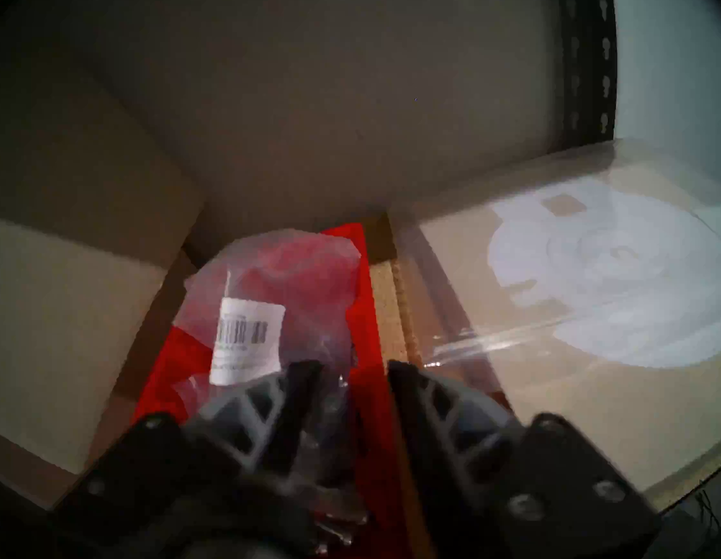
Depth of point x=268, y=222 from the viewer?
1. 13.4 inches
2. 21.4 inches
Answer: 1
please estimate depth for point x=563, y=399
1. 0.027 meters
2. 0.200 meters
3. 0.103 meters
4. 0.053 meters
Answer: 3
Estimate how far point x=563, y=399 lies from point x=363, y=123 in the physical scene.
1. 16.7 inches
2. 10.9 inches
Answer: 2
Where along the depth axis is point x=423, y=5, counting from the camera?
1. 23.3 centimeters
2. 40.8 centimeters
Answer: 1
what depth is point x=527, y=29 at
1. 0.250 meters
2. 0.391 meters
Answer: 1
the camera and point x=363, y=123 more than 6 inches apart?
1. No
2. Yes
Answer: 2
